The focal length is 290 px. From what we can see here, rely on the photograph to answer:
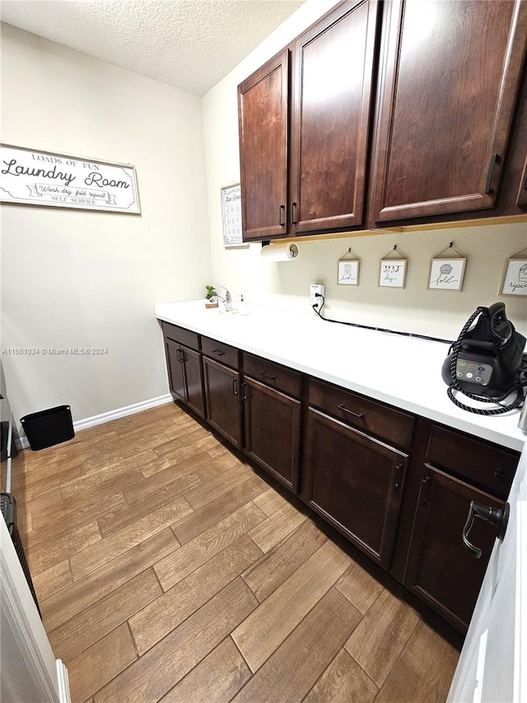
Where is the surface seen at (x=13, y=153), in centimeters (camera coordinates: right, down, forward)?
(-150, -119, 173)

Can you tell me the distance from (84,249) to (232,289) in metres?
1.14

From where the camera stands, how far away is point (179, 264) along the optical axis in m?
2.53

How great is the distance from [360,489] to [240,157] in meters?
1.82

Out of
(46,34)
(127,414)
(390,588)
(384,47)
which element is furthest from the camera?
(127,414)

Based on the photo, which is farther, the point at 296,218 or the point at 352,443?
the point at 296,218

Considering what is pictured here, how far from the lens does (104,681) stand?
0.95 m

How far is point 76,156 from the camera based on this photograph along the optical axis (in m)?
1.92

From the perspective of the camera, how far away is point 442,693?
0.91m

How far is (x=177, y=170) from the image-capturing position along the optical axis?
7.73ft

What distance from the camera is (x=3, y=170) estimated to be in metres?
1.73

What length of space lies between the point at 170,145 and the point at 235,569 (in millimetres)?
2844

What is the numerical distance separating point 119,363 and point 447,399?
2332 millimetres

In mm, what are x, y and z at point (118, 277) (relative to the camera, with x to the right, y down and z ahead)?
(-1130, -580, 2260)

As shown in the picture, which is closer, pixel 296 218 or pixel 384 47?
pixel 384 47

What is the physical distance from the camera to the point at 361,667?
0.97 m

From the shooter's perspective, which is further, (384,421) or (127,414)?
(127,414)

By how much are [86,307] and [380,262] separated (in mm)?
2053

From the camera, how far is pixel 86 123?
193cm

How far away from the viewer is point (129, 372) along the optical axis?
248 centimetres

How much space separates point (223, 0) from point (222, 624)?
9.25 feet

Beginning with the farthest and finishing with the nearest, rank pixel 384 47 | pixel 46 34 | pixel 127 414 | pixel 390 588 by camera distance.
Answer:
pixel 127 414 > pixel 46 34 > pixel 390 588 > pixel 384 47

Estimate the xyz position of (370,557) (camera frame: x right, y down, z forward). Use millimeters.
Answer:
(440, 849, 1191)
